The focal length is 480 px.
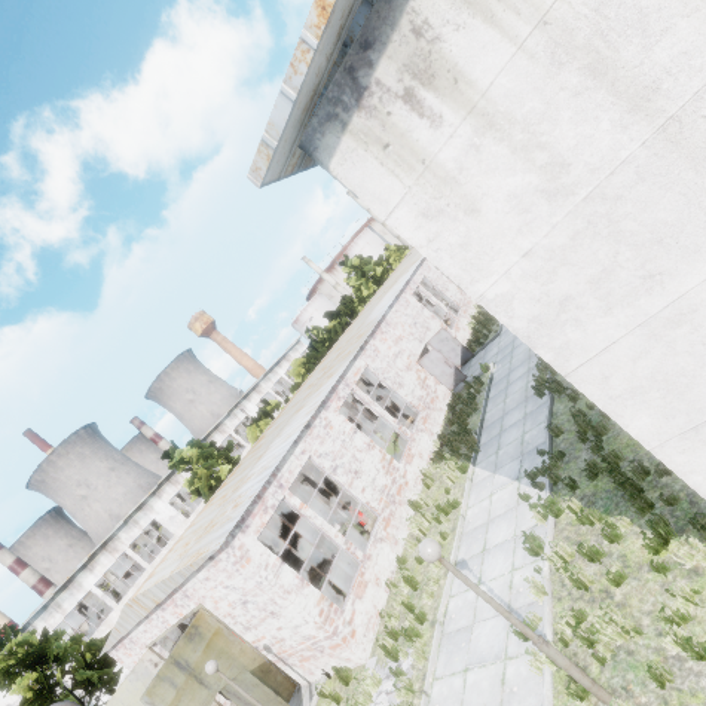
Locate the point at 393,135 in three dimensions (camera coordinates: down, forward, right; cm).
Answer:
(-224, 508, 40)

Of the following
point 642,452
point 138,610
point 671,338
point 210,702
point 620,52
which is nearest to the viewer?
point 620,52

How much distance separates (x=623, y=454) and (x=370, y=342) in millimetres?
13083

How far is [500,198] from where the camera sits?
503 centimetres

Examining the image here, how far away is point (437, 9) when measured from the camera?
448 cm

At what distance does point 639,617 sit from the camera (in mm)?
7336

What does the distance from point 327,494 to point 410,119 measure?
2433 cm

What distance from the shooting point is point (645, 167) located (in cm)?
453

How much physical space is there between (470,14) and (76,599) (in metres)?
46.2

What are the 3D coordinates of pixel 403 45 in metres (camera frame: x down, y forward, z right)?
(-2.91, 4.69, 0.46)

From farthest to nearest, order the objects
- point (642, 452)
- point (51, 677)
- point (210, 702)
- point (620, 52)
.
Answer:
1. point (51, 677)
2. point (210, 702)
3. point (642, 452)
4. point (620, 52)

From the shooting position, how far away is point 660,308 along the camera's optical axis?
16.5 ft

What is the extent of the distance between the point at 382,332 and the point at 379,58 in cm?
1873

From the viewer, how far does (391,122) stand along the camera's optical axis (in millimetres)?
5026

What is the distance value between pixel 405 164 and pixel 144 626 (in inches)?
715

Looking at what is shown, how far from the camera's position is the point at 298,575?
12.7 metres

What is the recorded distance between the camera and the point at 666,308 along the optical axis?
501 centimetres

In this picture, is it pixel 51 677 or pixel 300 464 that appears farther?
pixel 51 677

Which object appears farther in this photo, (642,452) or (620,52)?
(642,452)

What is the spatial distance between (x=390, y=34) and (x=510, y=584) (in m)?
10.1

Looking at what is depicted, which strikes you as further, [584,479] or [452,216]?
[584,479]

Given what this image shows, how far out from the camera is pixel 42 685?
20.0 meters

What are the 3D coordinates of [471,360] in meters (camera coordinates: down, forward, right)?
(0.44, 24.82, 6.03)
